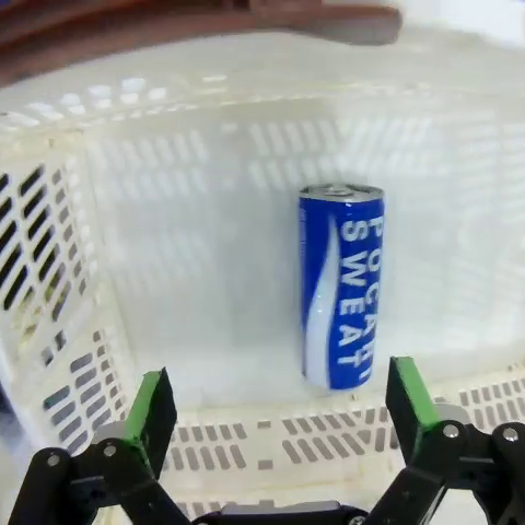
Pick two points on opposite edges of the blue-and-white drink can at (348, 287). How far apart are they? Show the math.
Physical span ≈ 5.1 cm
Edges: (301, 287), (380, 287)
Span in pixels = 380 − 301 = 79 px
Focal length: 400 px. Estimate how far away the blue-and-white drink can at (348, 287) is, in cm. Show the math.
Distance from the camera = focal length × physical span / span in pixels = 400 × 5.1 / 79 = 25.8 cm
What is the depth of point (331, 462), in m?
0.255
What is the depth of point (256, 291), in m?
0.286
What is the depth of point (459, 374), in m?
0.315
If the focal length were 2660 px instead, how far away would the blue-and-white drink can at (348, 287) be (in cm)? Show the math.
Distance from the camera = focal length × physical span / span in pixels = 2660 × 5.1 / 79 = 171.7 cm
